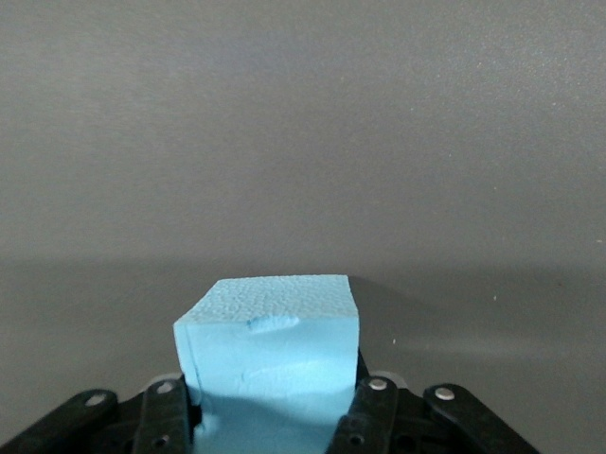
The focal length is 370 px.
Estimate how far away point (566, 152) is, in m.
0.164
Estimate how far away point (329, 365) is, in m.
0.120
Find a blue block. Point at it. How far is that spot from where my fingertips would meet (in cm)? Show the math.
Where the fingertips would meet: at (282, 369), depth ≈ 16.4 cm
Blue block: at (268, 344), depth ≈ 11.9 cm
Ahead = object depth − fingertip depth = 11.9 − 16.4 = -4.5 cm
Right of the fingertips ≈ -0.2 cm
Down from the fingertips ≈ -2.5 cm
Distance = √(ahead² + right² + down²) = √((-4.5)² + (-0.2)² + (-2.5)²) = 5.2 cm
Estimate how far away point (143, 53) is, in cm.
16.7
